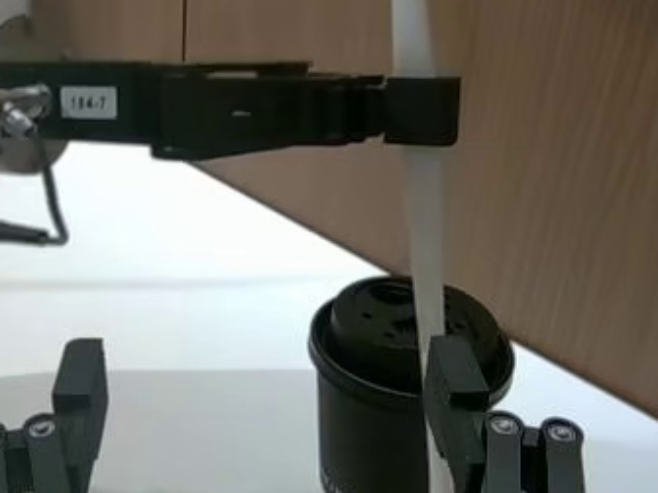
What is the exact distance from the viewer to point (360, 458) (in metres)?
0.352

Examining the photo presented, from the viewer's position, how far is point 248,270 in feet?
1.948

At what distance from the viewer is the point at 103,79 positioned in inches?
9.38

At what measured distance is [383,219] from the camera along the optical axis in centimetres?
61.1

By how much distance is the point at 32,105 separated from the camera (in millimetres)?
245

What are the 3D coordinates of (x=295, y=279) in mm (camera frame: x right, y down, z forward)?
(-27, 25, 591)

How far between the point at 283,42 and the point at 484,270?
24.7 centimetres

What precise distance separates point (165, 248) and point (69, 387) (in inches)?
18.39

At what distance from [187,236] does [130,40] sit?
0.277 meters

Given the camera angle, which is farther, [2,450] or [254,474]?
[254,474]

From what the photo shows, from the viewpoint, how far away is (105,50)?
82.9cm

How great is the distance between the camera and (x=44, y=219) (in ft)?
2.054

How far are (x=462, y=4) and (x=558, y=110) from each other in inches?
3.69

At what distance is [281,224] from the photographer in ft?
2.213

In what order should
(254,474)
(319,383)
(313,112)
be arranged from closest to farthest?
(313,112)
(319,383)
(254,474)

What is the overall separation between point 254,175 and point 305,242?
101 mm

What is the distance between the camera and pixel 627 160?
0.463m

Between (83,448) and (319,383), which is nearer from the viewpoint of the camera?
(83,448)

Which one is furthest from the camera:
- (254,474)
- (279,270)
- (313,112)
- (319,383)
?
(279,270)

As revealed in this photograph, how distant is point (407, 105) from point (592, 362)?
1.069 feet

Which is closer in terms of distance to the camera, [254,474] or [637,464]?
[254,474]

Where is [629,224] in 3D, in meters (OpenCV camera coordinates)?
(0.171, -0.013, 0.473)

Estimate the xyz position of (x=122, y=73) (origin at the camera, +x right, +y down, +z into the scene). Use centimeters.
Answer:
(-6.5, -5.5, 23.7)
